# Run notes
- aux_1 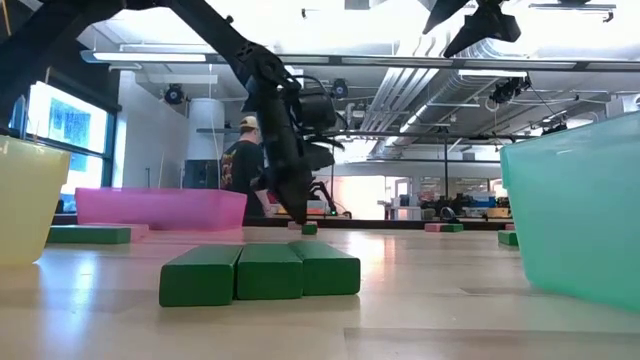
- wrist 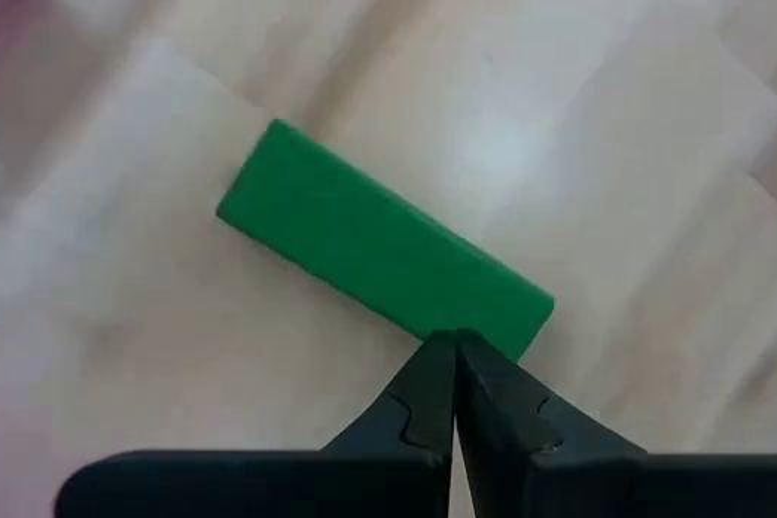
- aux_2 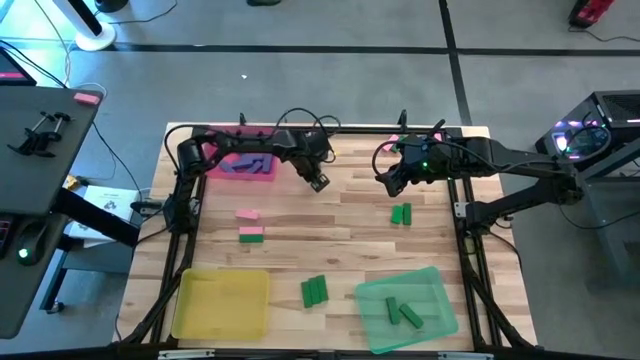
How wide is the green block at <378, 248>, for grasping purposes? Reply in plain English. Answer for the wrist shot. That'd be about 2.2 centimetres.
